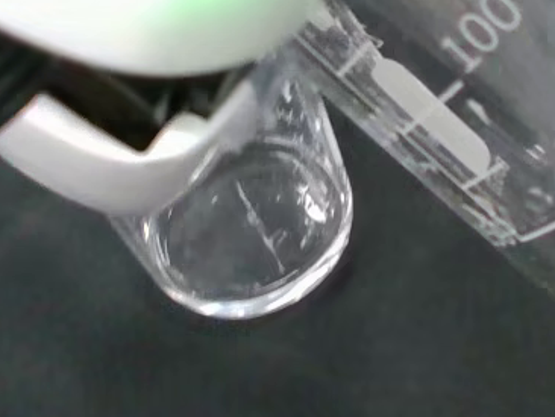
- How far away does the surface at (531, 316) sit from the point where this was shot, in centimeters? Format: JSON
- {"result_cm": 23.6}
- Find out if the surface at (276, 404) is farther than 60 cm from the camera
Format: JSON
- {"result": false}
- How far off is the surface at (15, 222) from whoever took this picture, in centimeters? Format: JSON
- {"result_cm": 30.2}
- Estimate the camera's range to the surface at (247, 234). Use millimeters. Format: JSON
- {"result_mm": 265}
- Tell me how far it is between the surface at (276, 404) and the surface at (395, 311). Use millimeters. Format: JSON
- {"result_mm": 40}
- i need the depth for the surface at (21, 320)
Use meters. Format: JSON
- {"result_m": 0.280}
